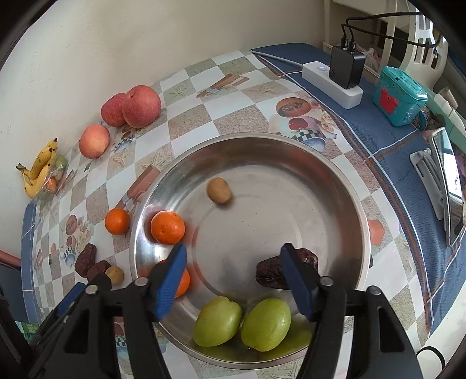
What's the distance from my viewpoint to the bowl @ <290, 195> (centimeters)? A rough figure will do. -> 18cm.
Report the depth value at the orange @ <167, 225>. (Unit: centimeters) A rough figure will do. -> Around 17cm.
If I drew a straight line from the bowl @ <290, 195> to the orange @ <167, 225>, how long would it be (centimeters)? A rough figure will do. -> Looks like 13cm.
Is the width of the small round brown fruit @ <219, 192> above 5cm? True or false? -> false
